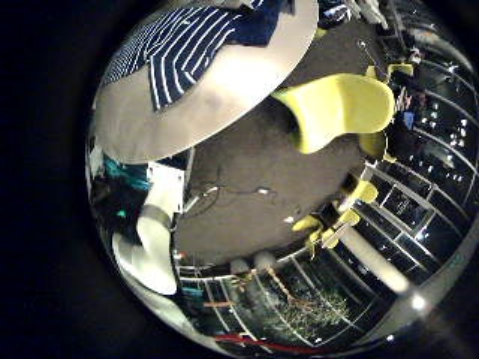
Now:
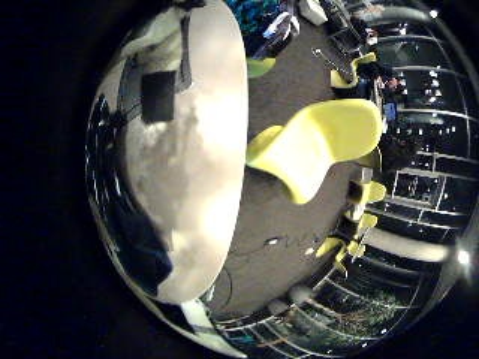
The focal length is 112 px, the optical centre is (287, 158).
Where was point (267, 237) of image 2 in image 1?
[260, 184]
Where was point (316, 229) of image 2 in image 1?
[303, 201]
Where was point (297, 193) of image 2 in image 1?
[305, 140]
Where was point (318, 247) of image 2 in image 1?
[297, 220]
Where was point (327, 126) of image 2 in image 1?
[349, 95]
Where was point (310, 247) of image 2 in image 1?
[291, 216]
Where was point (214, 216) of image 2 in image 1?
[277, 65]
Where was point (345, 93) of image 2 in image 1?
hidden
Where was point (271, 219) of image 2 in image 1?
[270, 167]
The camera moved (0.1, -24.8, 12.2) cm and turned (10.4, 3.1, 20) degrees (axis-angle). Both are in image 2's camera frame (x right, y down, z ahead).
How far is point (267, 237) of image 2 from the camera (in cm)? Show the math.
Match in image 1: (260, 184)
Lens distortion: too large to triangulate
Estimated depth ≈ 109.0 cm
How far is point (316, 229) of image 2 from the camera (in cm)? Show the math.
Match in image 1: (303, 201)
Lens distortion: too large to triangulate
Estimated depth ≈ 170.0 cm
